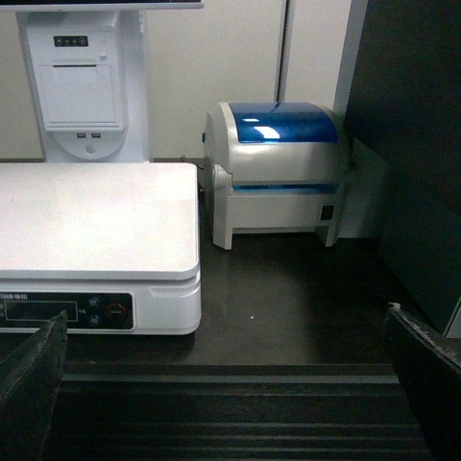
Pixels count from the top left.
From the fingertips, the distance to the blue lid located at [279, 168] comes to 411mm.
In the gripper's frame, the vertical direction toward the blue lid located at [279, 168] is down.
